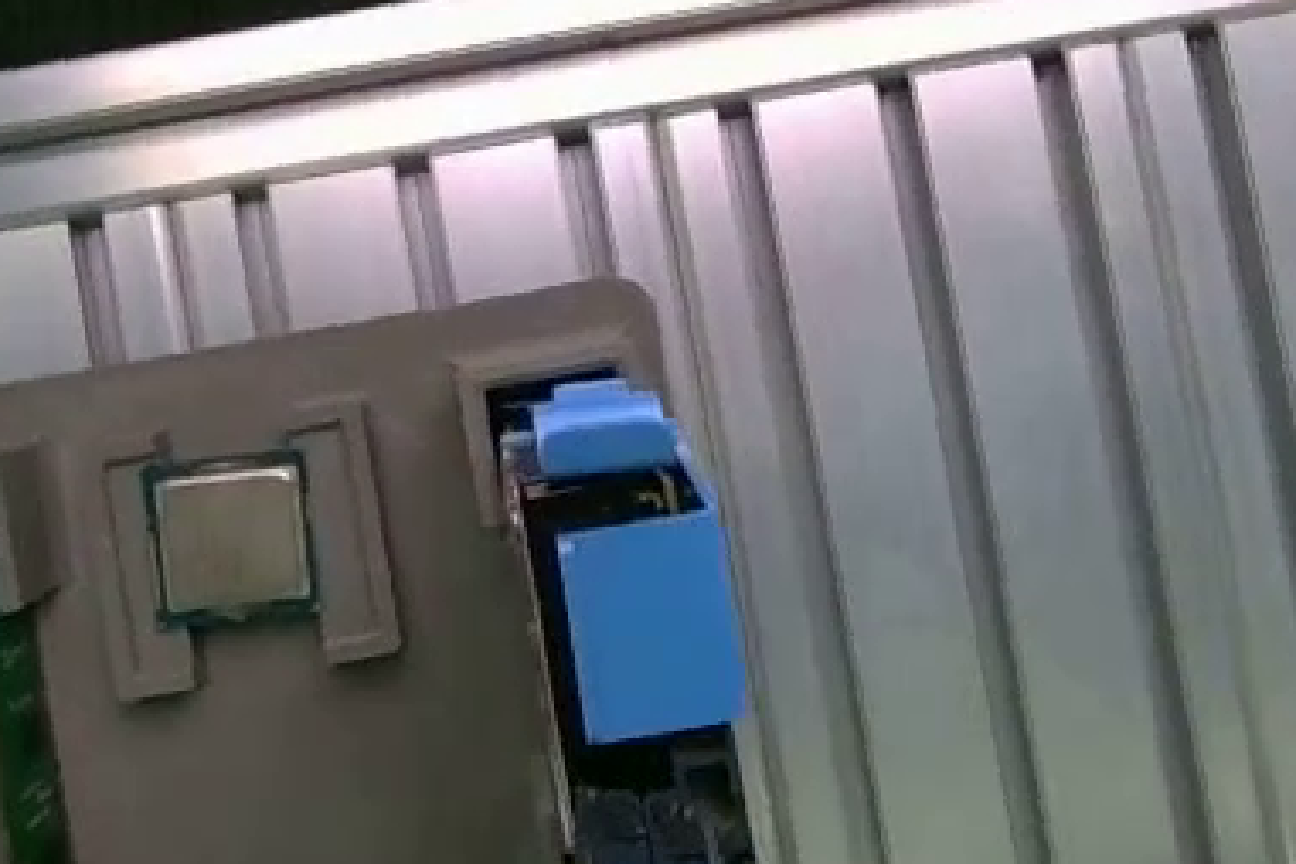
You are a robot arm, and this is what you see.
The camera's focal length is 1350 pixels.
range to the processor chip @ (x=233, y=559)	30 centimetres.
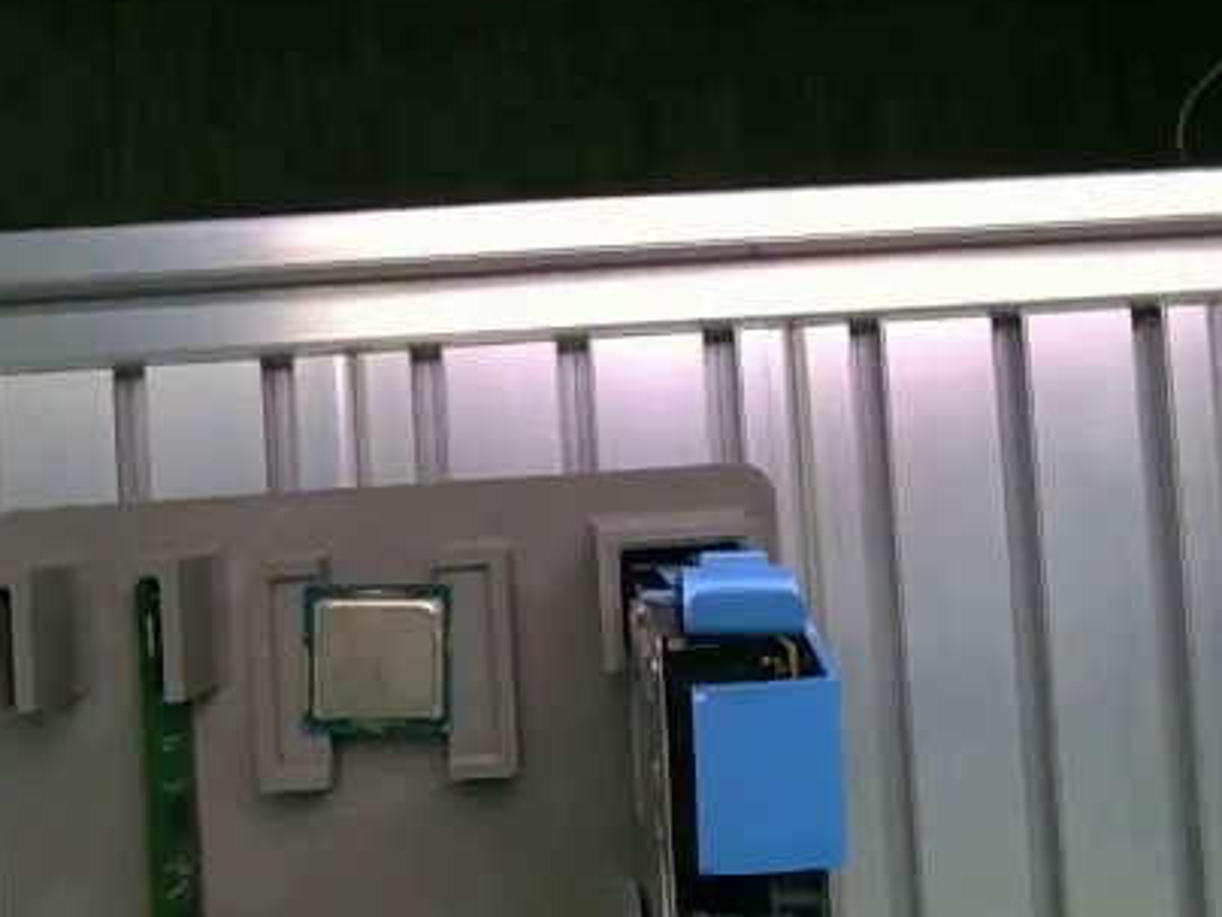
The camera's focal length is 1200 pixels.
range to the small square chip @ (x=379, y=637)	30 centimetres.
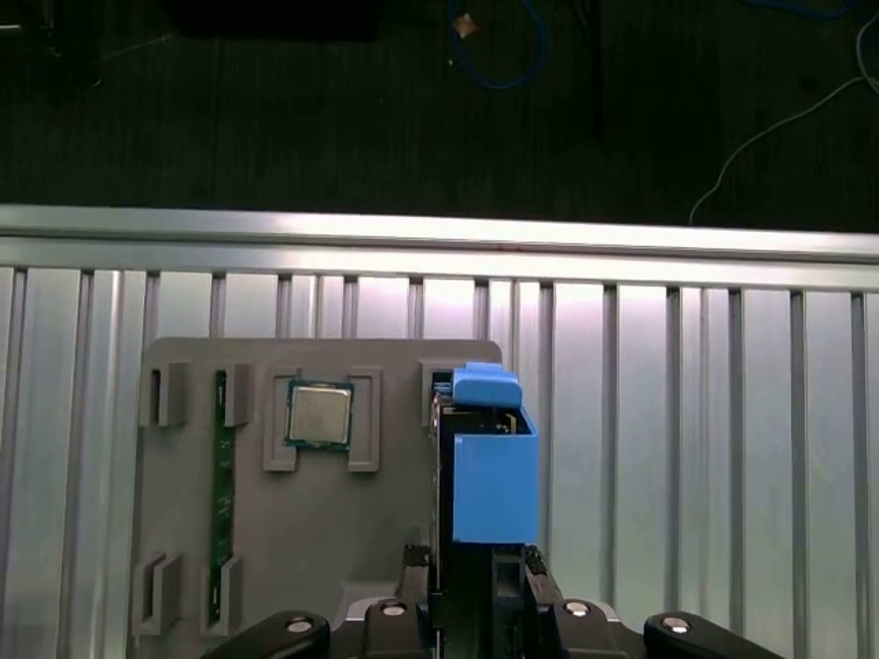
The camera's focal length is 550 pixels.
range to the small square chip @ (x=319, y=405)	30 centimetres.
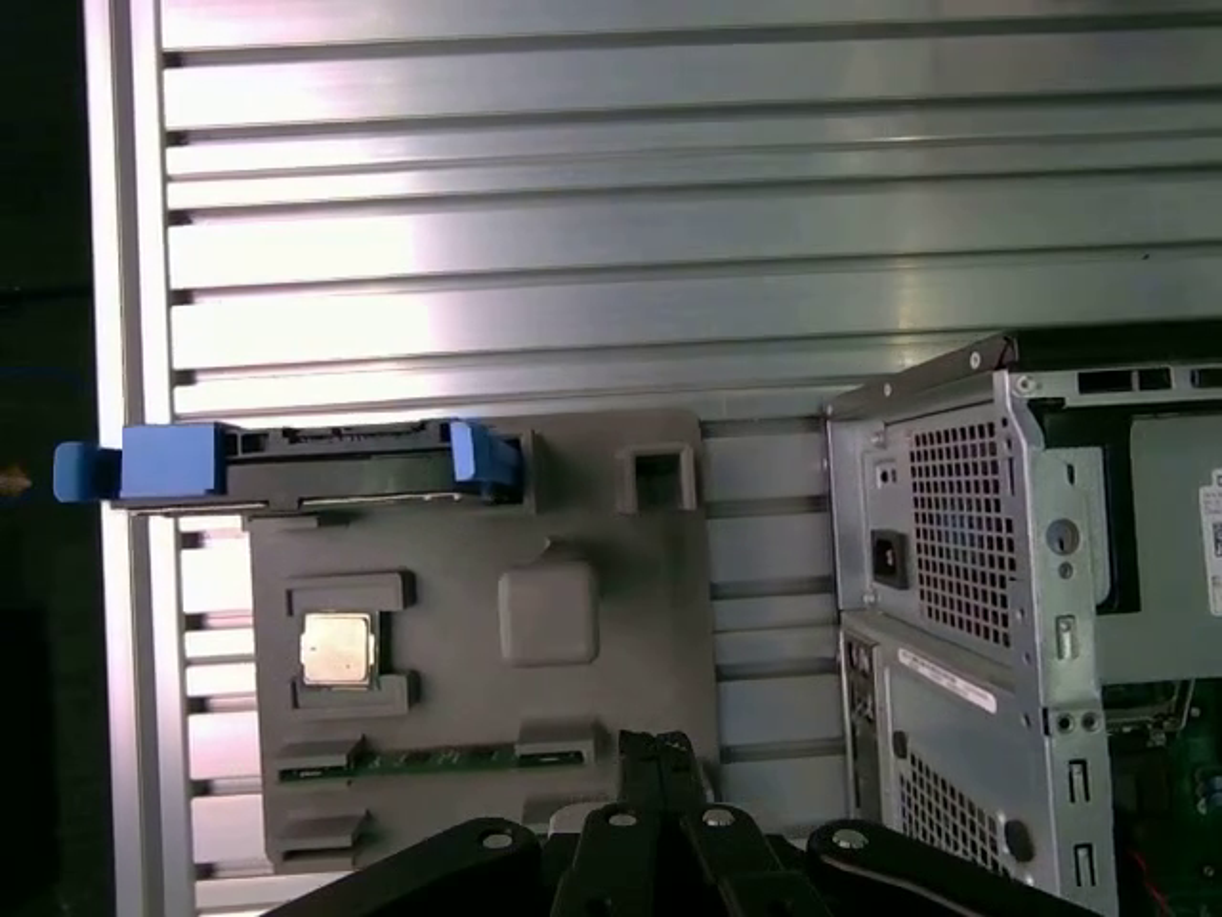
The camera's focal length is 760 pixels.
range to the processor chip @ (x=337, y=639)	34 centimetres.
